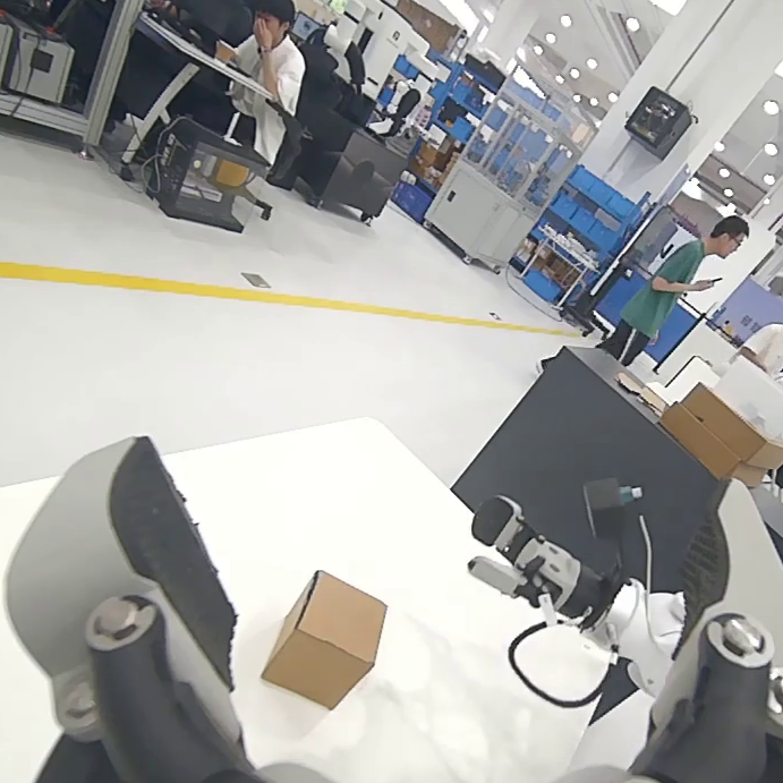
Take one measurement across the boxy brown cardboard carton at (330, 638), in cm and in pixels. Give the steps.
Physical span ≈ 11.2 cm
Opposite edges: (305, 696), (353, 587)
Span in pixels = √((353 − 305)² + (696 − 587)²) = 119 px
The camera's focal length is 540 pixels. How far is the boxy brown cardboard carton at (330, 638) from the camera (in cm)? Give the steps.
Distance from the camera = focal length × physical span / span in pixels = 540 × 11.2 / 119 = 50.8 cm
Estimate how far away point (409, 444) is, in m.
2.445
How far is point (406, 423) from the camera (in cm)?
256.1
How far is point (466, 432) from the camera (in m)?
2.867
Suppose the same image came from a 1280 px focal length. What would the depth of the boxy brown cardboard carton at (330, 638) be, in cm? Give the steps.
Distance from the camera = focal length × physical span / span in pixels = 1280 × 11.2 / 119 = 120.5 cm
